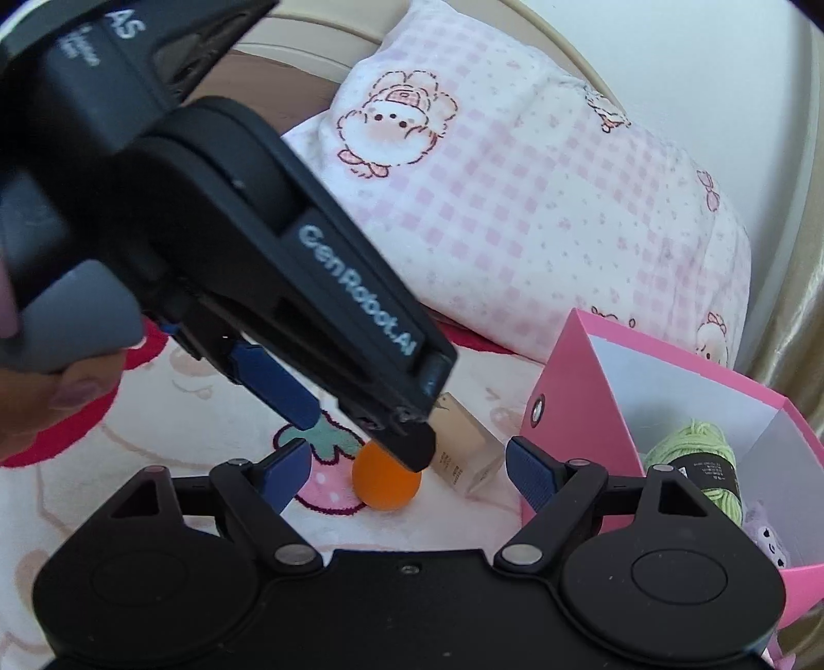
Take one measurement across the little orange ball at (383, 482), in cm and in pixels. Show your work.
True size ≈ 3.8 cm
Edge pixels: (354, 462), (410, 500)
Size in pixels = √((410 − 354)² + (500 − 462)²) = 68 px
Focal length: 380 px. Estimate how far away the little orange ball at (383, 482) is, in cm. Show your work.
Distance from the camera = focal length × true size / size in pixels = 380 × 3.8 / 68 = 21.2 cm
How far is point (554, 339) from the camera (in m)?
0.375
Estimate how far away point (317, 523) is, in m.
0.192
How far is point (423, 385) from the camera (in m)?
0.084
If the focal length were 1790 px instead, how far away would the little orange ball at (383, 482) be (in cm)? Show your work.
Distance from the camera = focal length × true size / size in pixels = 1790 × 3.8 / 68 = 100.0 cm
